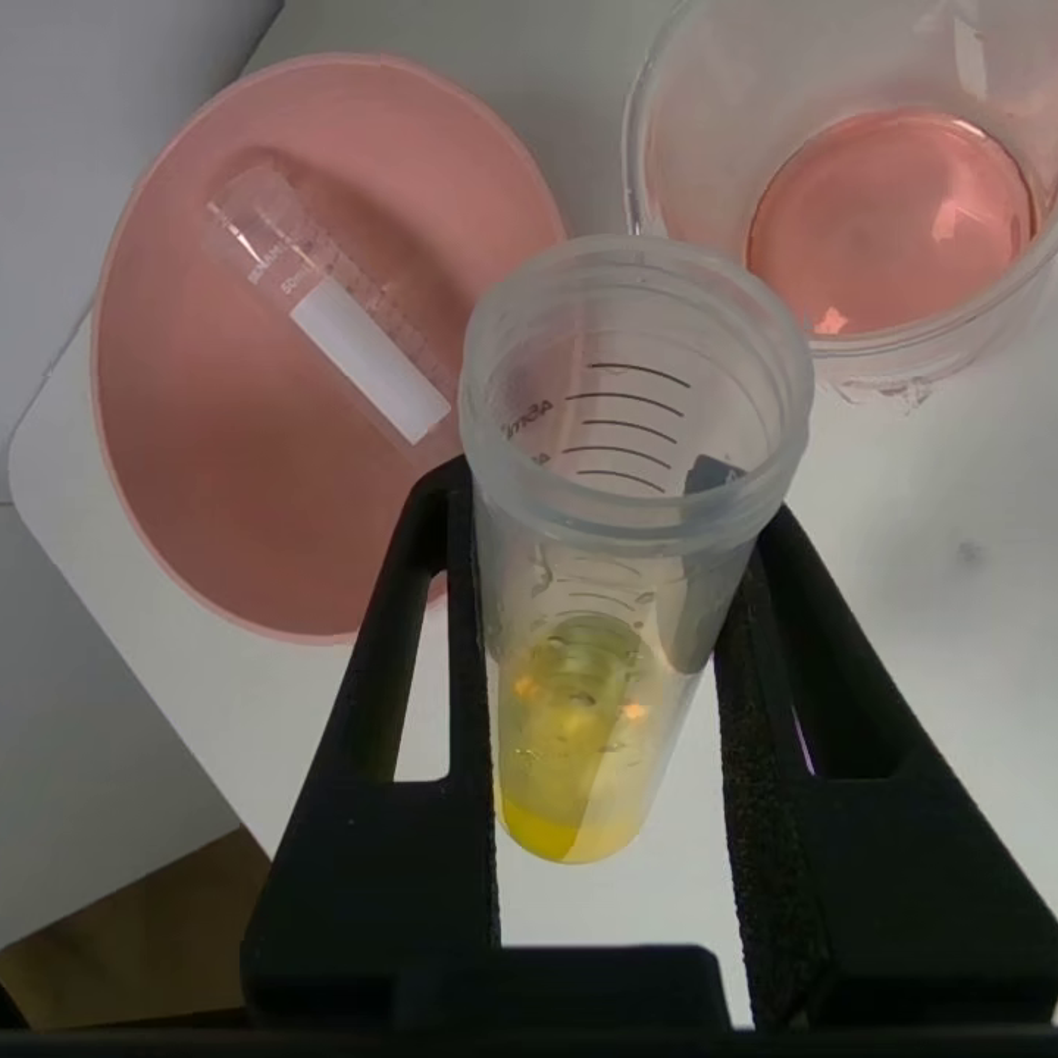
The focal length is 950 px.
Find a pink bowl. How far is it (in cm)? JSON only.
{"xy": [263, 479], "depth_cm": 30.2}
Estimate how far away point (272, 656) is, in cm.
34.7
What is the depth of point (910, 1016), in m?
0.065
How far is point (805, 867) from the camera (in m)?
0.071
